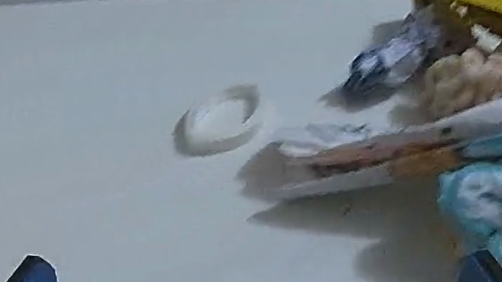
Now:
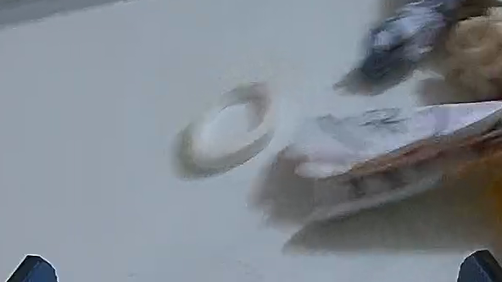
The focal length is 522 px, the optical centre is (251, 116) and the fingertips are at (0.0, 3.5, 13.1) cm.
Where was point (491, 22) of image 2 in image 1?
[462, 62]
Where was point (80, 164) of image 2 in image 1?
[89, 133]
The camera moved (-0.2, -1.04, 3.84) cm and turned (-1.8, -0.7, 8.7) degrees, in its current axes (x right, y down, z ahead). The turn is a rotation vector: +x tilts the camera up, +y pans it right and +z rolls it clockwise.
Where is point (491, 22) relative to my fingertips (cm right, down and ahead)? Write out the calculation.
In image 1: (462, 62)
Lens distortion: too large to triangulate
Depth by eye ≈ 23.2 cm
Right of the camera ≈ 11.6 cm
Down from the camera ≈ -4.6 cm
From the fingertips = (right, down, depth) - fingertips = (11.6, -4.6, 23.2) - (0.0, 3.5, 13.1) = (11.6, -8.1, 10.1) cm
Would closing now pinch that exact spot? no
